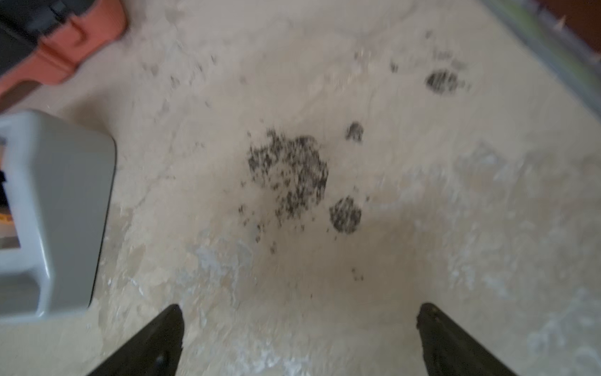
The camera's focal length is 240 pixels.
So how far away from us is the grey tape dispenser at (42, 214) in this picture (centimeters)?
From the lens, the grey tape dispenser at (42, 214) is about 13.3 centimeters away.
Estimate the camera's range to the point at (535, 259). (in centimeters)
The photo places the point at (535, 259) at a depth of 11.7 centimeters.
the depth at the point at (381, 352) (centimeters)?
Looking through the camera, the point at (381, 352) is about 12.0 centimeters away.
